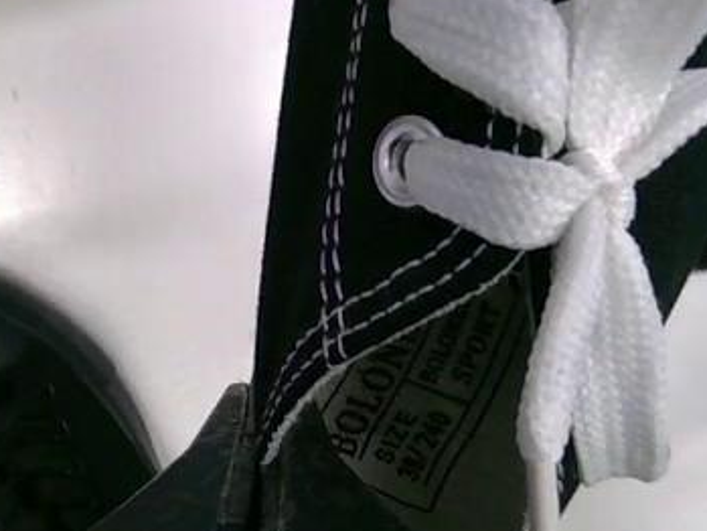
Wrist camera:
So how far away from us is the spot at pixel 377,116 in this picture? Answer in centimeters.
Roughly 10.7 cm from the viewpoint.
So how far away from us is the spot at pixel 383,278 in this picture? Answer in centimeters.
Roughly 10.4 cm from the viewpoint.
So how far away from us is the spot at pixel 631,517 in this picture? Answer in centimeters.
Roughly 45.2 cm from the viewpoint.
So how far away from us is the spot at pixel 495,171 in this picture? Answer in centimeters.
Roughly 9.4 cm from the viewpoint.
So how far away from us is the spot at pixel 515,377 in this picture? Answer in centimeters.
Roughly 13.3 cm from the viewpoint.
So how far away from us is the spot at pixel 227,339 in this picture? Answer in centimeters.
Roughly 38.5 cm from the viewpoint.
